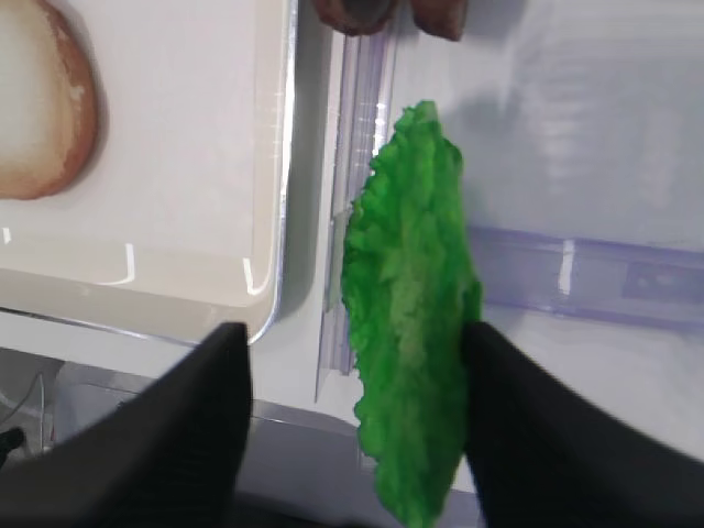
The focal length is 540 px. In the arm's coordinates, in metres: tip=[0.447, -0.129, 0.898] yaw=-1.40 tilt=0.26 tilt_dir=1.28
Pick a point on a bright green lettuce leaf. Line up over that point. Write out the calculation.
Bright green lettuce leaf: at (414, 426)
Where the gripper would land: (413, 237)
Gap right in the picture: about 0.014 m
Gap up in the picture: about -0.018 m
Picture right, in the arm's axes = (cos(yaw), sin(yaw)) = (cos(-1.40), sin(-1.40)) = (0.170, -0.985)
Picture up, in the arm's axes = (-sin(yaw), cos(yaw)) = (0.985, 0.170)
Move = gap right * picture right + gap up * picture up = 0.014 * (0.170, -0.985) + (-0.018) * (0.985, 0.170) = (-0.015, -0.017) m
Goal = tip + move = (0.447, -0.129) + (-0.015, -0.017) = (0.432, -0.146) m
Length of the move = sqrt((-0.015)^2 + (-0.017)^2) = 0.023 m
Already lined up (within 0.02 m)? 0.023 >= 0.02, so no
